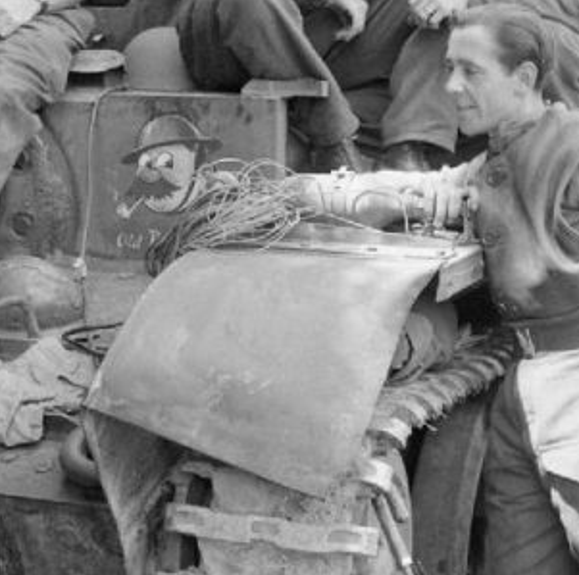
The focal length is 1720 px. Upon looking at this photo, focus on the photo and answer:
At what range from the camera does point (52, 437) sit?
3867 mm

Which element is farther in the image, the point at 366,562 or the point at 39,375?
the point at 39,375

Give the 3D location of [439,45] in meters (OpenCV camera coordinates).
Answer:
(0.41, -0.66, 4.65)

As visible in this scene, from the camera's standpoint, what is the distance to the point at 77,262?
15.0 feet

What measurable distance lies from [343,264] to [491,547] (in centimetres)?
91

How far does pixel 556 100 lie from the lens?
459 centimetres

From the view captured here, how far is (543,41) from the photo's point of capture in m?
3.93

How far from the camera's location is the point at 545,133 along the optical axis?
3.87m

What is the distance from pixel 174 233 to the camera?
158 inches

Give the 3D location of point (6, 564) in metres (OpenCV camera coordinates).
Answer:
(-0.61, 0.60, 3.73)

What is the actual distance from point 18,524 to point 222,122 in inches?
52.3

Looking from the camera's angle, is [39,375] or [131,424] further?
[39,375]

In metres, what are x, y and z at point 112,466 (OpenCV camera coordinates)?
(-0.35, 0.35, 3.40)

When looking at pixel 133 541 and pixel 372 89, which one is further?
pixel 372 89

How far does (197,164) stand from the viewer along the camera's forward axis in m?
4.57

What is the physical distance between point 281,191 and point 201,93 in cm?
84

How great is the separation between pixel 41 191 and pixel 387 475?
1.87m

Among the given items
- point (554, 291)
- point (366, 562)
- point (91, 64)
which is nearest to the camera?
point (366, 562)

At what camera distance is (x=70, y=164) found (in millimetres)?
4724

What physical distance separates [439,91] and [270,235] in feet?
3.50

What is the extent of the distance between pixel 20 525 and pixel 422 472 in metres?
0.92

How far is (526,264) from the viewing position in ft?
12.7

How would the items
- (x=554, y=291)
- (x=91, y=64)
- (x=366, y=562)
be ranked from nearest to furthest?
(x=366, y=562)
(x=554, y=291)
(x=91, y=64)
